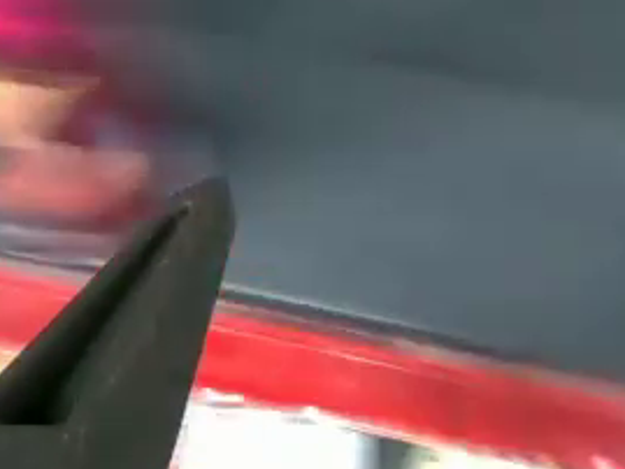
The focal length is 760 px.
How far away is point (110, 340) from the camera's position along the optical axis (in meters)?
0.09

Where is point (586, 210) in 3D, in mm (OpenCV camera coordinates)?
(118, -10, 314)

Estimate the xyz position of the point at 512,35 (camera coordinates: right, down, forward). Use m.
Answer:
(0.103, -0.103, 0.383)

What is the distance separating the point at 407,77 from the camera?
0.37m

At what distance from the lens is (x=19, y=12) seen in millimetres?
224

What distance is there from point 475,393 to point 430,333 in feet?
0.09

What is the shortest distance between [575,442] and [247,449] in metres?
0.44

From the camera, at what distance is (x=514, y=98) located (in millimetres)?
357

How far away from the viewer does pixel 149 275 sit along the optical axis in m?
0.10

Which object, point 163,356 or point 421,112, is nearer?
point 163,356

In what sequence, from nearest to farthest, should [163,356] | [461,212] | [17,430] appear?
1. [17,430]
2. [163,356]
3. [461,212]

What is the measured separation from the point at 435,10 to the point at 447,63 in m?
0.04

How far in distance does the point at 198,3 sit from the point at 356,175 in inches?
5.63

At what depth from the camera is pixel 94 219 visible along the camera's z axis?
0.992 feet

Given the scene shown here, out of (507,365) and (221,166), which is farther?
(221,166)

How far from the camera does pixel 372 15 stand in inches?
15.66

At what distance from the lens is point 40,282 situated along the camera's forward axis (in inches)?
12.49

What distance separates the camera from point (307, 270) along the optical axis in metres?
0.30

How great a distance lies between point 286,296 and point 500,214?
9.5cm

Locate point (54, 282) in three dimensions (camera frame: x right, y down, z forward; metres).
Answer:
(-0.094, 0.018, 0.315)

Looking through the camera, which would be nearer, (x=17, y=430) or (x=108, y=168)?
(x=17, y=430)

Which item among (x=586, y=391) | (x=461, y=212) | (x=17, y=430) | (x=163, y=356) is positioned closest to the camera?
(x=17, y=430)

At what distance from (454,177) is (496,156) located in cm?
2.4
